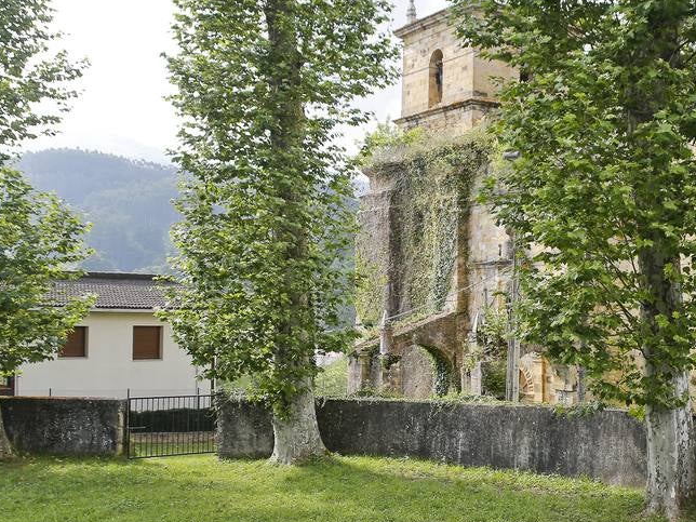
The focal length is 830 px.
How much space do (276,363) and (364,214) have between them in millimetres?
18199

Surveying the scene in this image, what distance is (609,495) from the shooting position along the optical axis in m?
11.7

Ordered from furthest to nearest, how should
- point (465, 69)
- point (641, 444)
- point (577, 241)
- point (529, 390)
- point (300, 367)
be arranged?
point (465, 69)
point (529, 390)
point (300, 367)
point (641, 444)
point (577, 241)

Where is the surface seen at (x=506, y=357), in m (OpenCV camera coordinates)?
(4.12, 2.50, 21.13)

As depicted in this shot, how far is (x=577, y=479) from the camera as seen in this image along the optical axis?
1314 centimetres

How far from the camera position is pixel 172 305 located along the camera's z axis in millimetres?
16978

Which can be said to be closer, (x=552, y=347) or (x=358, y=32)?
(x=552, y=347)

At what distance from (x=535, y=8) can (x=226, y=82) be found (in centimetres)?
661

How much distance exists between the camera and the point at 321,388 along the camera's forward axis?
27.3 metres

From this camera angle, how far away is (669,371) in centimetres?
982

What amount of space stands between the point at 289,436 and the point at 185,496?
129 inches

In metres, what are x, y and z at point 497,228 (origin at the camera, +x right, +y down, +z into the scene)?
(4.89, -1.05, 26.61)

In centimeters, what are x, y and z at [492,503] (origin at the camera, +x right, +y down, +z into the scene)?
(203, 340, 1142)

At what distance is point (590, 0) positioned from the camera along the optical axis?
34.6ft

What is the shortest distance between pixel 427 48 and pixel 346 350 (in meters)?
20.4

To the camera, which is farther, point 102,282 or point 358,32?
point 102,282

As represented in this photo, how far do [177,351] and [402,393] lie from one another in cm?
852

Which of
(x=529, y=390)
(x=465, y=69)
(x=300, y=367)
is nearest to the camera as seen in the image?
(x=300, y=367)

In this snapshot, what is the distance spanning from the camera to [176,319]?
15800 mm

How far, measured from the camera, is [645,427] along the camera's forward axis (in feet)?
37.9

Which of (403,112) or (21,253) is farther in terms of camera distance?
(403,112)

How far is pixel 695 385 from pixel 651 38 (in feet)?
28.9

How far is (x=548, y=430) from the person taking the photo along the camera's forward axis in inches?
548
